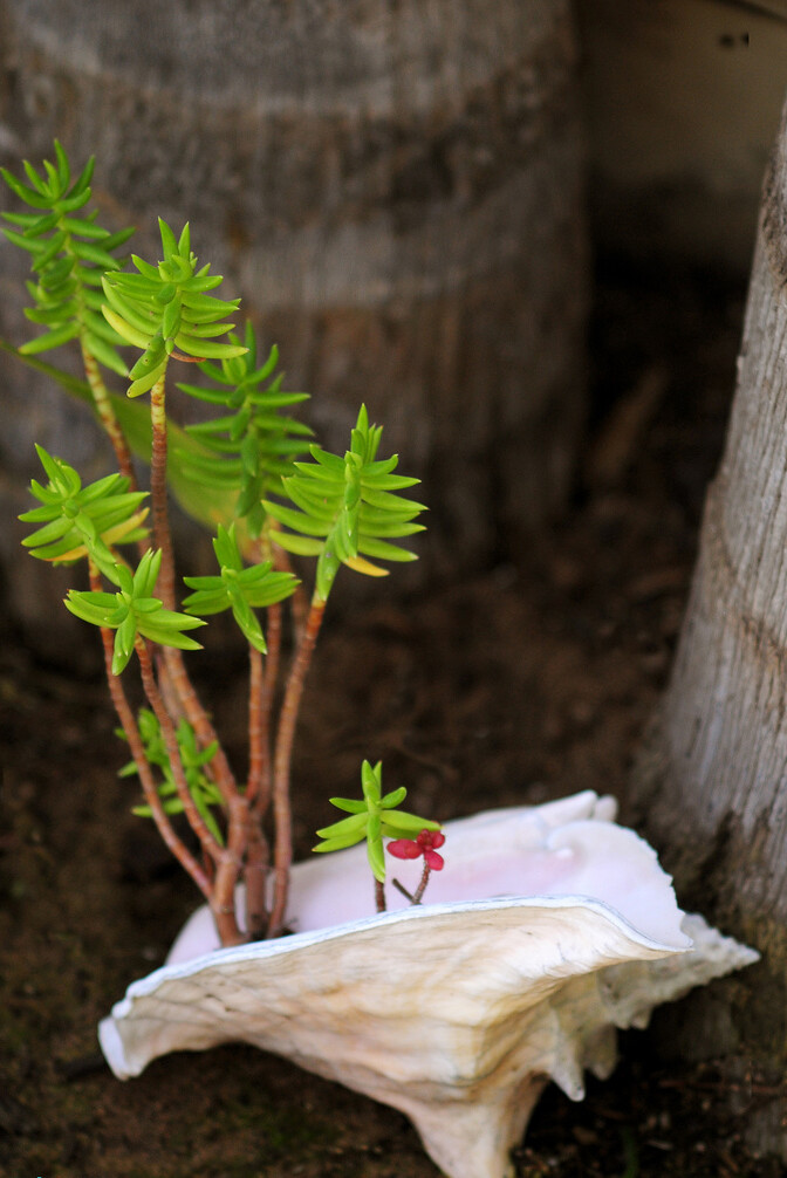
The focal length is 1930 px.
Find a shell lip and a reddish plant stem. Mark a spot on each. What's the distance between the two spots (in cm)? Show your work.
Shell lip: at (395, 919), depth ~ 57.6 cm
Reddish plant stem: at (169, 595), depth ~ 62.7 cm
Difference across the image ~ 12.2 cm
Depth difference = 62.7 - 57.6 = 5.1 cm
Straight-line distance = sqrt(difference across the image**2 + depth difference**2) = sqrt(12.2**2 + 5.1**2) = 13.2 cm
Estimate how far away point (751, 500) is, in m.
0.629
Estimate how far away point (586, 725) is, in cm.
79.7
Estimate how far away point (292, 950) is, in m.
0.592
